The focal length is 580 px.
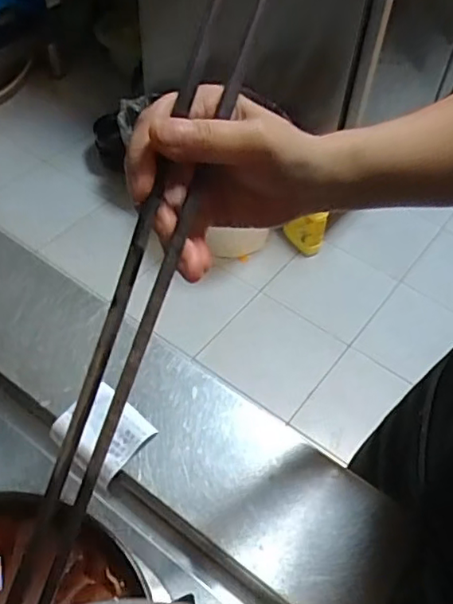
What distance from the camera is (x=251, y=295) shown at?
1595 mm

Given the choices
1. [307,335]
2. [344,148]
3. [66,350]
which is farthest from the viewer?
[307,335]

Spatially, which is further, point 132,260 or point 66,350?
point 66,350

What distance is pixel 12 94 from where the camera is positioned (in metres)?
2.008

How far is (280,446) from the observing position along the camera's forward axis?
1.370 m

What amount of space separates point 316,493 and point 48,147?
1.709m

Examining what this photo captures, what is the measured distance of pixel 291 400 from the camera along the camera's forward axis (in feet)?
4.726

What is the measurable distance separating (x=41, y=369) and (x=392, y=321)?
48.13 inches

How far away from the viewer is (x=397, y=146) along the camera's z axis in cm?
37.6

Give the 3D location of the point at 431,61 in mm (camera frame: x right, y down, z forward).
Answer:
(682, -798, 1953)

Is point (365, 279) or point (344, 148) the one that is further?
point (365, 279)

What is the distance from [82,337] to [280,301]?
103.8 centimetres

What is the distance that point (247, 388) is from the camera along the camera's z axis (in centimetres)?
144.9

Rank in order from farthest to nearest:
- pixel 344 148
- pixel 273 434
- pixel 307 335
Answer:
pixel 307 335, pixel 273 434, pixel 344 148

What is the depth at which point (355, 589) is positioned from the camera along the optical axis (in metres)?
0.455

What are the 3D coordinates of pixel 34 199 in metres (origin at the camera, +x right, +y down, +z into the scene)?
(-0.574, -0.306, 1.779)

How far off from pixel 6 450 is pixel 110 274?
1.270 metres

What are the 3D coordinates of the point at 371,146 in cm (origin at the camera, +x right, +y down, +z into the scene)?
(9.0, -9.6, 36.3)

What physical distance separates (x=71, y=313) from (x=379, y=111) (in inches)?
60.28

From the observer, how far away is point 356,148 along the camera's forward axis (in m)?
0.353

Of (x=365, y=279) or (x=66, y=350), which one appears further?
(x=365, y=279)

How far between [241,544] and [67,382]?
22.3cm

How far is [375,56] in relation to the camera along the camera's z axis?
1594 mm
